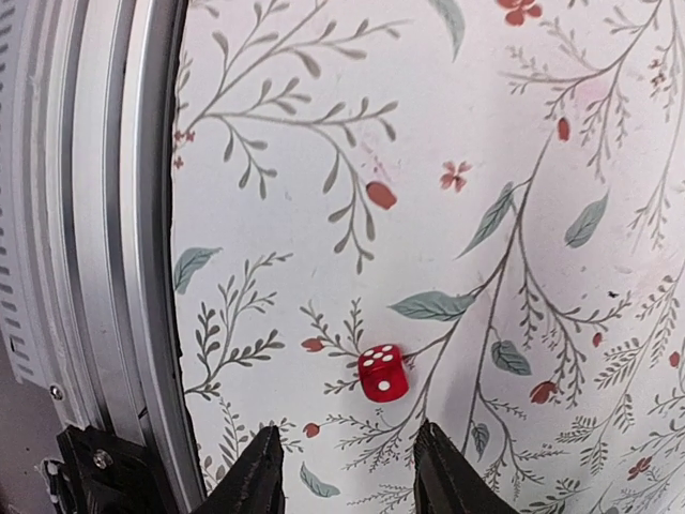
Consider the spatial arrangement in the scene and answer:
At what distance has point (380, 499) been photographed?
0.156 meters

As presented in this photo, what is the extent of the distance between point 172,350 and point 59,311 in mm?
70

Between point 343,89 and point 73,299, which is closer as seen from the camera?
point 343,89

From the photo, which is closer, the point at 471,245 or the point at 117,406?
the point at 471,245

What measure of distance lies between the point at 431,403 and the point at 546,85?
12.9cm

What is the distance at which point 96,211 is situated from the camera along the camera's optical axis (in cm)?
12.9

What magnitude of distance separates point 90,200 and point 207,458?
0.449ft

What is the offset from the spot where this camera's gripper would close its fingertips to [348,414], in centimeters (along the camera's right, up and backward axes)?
(0.0, -1.5, -5.0)

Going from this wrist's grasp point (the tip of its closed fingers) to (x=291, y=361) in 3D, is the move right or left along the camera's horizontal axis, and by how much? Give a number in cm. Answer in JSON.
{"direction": "left", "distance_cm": 2.2}

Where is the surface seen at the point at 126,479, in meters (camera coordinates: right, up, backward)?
(-0.133, -0.138, -0.167)

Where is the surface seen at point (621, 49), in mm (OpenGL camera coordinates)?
(106, 78, -96)

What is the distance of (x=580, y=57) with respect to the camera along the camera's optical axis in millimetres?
100

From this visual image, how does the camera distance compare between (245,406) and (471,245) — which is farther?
(245,406)

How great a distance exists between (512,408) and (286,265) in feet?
0.368

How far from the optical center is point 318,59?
0.110 m

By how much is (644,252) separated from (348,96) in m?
0.132

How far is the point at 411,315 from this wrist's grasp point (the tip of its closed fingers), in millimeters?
52

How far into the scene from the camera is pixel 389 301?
0.422ft

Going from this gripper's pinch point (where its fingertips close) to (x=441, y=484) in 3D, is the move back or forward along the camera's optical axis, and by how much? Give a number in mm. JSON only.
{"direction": "back", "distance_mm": 26}

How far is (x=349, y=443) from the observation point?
14.7 cm

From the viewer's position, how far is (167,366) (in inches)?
5.78

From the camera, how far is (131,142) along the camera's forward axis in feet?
0.395

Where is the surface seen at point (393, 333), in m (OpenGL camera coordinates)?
(0.018, -0.029, -0.132)

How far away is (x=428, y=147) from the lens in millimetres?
114

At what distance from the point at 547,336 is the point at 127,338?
18.2 centimetres
